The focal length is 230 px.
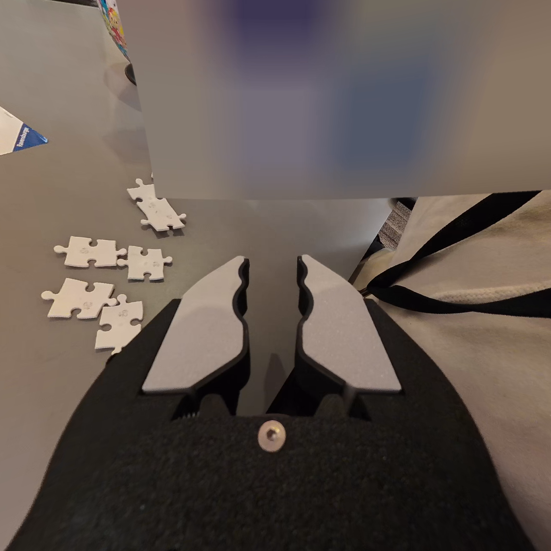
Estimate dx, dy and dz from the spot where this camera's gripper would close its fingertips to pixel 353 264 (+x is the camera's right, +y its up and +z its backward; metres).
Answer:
(0.096, 0.003, -0.138)

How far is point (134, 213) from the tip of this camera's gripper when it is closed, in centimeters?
14.7

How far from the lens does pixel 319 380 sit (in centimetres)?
6.8

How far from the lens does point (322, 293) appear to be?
96 mm

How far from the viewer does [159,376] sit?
0.06 metres

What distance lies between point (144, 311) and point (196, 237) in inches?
3.21

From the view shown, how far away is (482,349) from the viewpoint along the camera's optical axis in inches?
5.09

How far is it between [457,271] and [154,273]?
220 mm

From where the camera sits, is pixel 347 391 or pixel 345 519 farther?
pixel 347 391

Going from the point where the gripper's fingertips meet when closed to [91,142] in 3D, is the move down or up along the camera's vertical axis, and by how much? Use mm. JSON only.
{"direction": "up", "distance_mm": 121}

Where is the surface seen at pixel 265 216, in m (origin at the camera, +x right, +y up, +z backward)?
(-0.012, 0.068, -0.267)

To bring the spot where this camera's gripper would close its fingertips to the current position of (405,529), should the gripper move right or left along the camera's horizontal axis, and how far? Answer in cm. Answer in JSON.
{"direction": "right", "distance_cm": 2.2}

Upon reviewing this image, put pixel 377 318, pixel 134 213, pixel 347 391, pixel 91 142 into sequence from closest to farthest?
pixel 347 391 < pixel 377 318 < pixel 134 213 < pixel 91 142

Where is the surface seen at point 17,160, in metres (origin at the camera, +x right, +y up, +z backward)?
(-0.212, 0.094, -0.191)

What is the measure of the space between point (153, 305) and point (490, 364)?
0.21 m

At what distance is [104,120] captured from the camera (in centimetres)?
25.1

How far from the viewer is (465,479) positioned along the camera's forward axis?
1.82 inches

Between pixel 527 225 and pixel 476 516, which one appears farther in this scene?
pixel 527 225

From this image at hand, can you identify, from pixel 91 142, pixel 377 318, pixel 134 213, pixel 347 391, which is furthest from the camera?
pixel 91 142

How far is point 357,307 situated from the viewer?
0.09 m

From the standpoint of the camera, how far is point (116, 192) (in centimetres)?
21.0

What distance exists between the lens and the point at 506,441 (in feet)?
0.35

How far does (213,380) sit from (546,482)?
0.459 ft

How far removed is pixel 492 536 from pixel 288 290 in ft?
0.62

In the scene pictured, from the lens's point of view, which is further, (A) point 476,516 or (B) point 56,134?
(B) point 56,134

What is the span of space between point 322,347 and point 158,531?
2.06 inches

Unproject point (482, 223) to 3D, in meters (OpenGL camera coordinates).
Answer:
(0.141, 0.035, -0.157)
